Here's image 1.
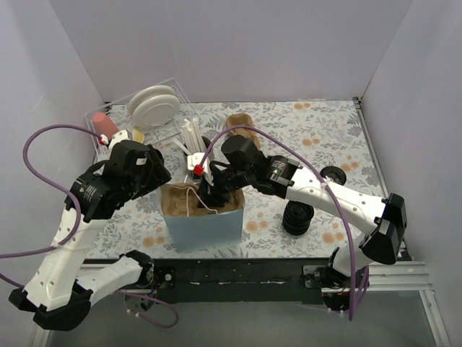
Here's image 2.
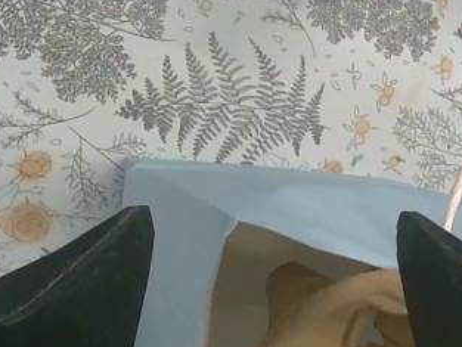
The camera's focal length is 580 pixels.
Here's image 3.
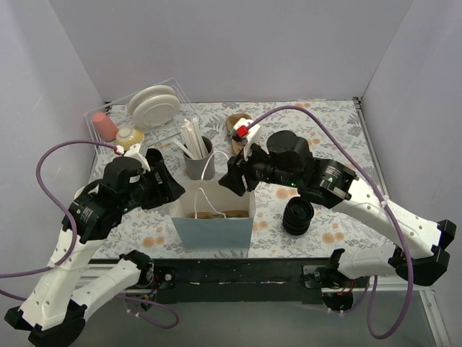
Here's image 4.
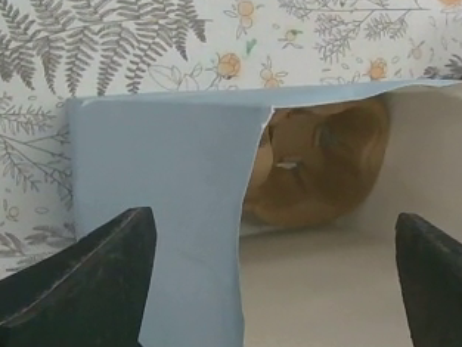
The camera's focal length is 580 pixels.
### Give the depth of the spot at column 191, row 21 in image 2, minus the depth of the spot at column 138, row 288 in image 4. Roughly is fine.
28 cm

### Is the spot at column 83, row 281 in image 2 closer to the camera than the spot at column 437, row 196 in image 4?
yes

